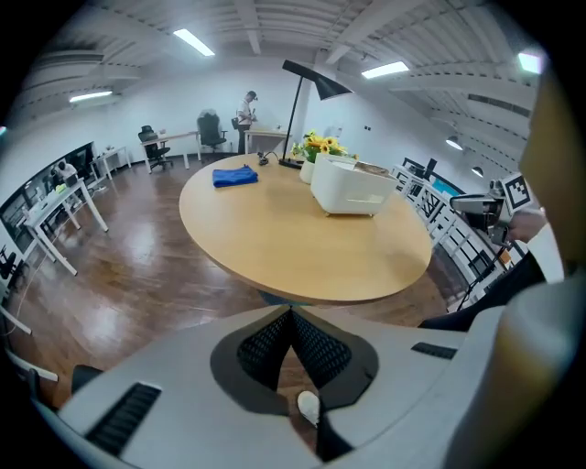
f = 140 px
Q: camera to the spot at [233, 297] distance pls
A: The camera is 32.3 in from the spot at [233, 297].
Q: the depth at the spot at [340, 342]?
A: About 2.1 in from the camera.
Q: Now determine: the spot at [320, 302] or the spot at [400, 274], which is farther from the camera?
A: The spot at [400, 274], it's more distant.
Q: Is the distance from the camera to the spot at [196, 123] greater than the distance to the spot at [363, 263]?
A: Yes
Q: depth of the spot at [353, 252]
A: 10.1 in or so.
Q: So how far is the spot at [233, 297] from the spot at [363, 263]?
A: Straight line: 34.0 in.
